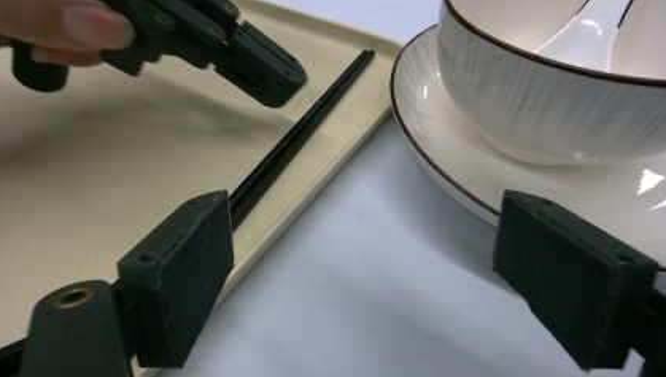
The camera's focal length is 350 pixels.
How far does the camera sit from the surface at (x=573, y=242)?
About 6.8 cm.

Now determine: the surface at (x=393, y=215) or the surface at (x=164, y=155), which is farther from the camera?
The more distant is the surface at (x=164, y=155).

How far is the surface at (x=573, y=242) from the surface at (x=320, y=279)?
About 9.1 cm.

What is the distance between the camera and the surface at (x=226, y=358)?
Somewhere near 12.0 cm.

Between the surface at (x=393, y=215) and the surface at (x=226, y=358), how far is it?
Roughly 8.8 cm.

